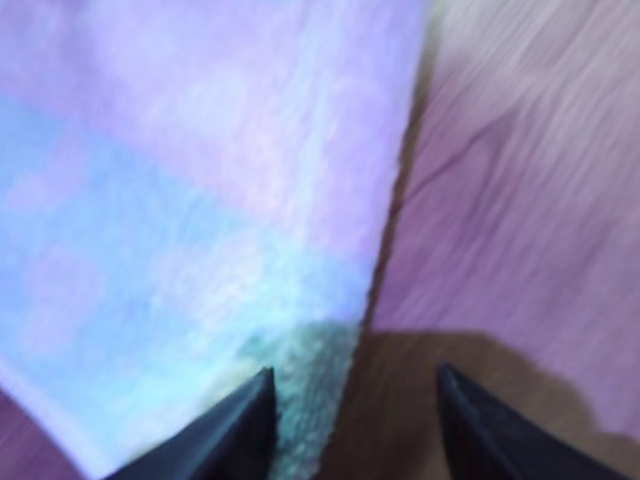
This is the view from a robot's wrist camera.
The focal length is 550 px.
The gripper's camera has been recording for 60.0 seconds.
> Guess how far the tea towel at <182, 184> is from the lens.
Around 18.3 centimetres.
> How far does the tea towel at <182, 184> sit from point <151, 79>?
Around 5.2 centimetres.
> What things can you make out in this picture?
a cloth, a wooden surface and dark gripper fingers
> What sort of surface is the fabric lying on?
a wood-grained surface
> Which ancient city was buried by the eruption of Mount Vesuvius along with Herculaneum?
Pompeii
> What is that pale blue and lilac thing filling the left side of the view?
a piece of cloth
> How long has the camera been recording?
60.0 seconds
